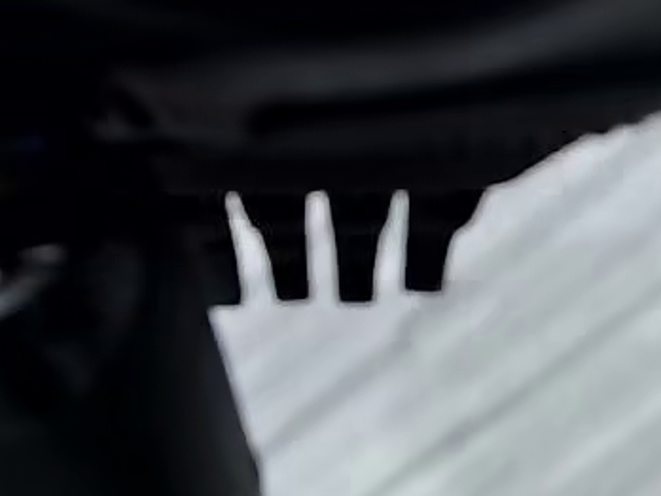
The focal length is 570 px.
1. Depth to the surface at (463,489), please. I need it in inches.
25.1 inches.
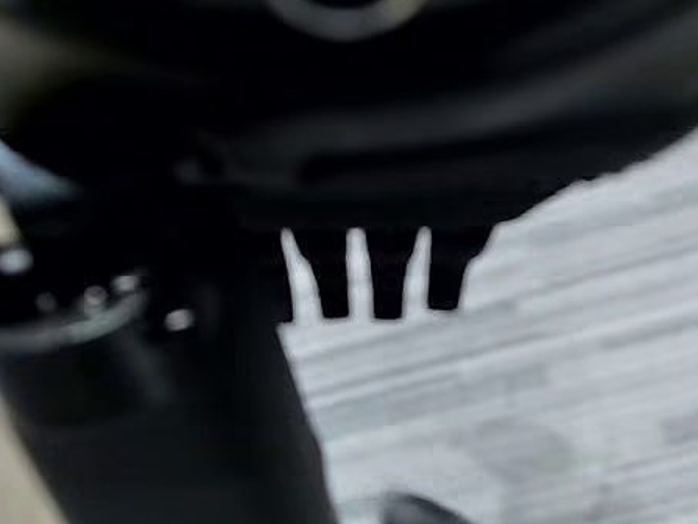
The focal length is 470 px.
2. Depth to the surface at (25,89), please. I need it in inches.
2.1 inches.
